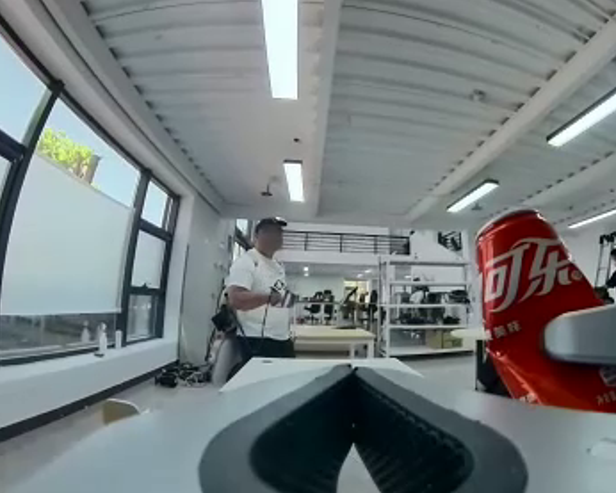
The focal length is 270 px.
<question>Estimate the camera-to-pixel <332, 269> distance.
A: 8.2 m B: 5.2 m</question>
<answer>B</answer>
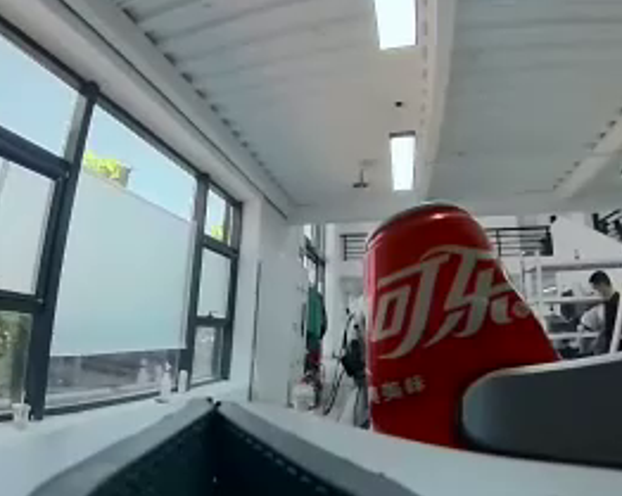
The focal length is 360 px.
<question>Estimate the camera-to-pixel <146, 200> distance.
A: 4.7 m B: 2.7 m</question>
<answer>B</answer>
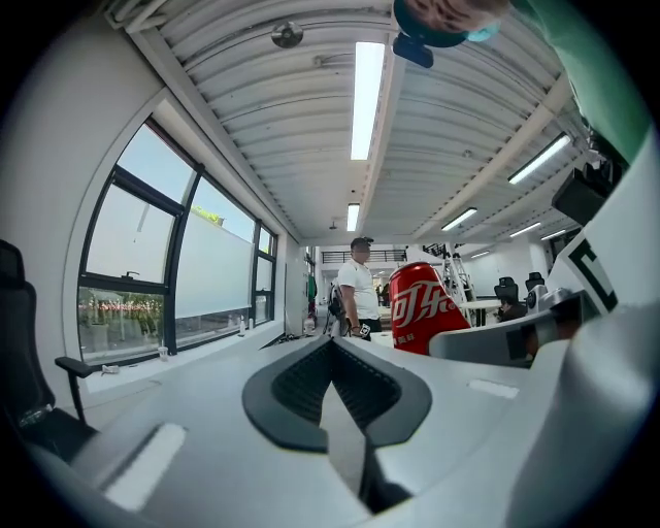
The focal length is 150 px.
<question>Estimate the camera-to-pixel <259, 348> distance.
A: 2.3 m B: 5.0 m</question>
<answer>A</answer>
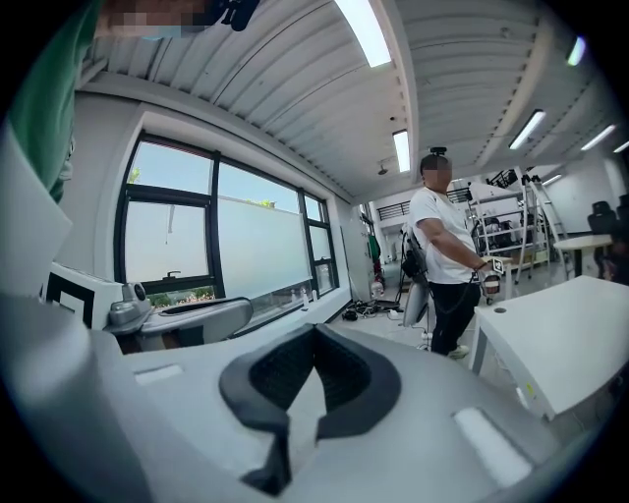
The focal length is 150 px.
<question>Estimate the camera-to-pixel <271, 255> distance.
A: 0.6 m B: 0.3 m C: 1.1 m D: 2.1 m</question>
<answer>D</answer>
